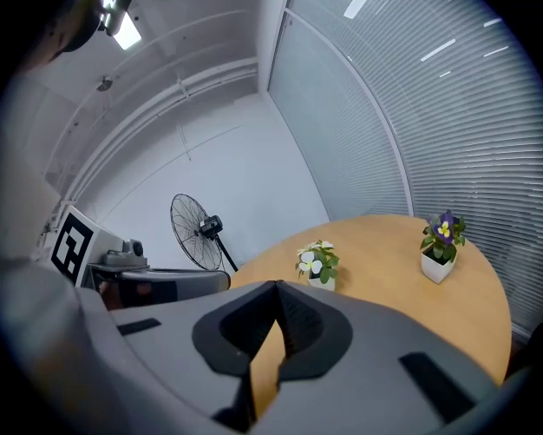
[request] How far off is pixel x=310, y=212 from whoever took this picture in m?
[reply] ~1.62 m
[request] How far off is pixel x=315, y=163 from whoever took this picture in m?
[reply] ~1.38 m
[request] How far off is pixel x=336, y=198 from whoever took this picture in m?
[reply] ~1.30 m
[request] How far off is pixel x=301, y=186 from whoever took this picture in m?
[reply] ~1.60 m
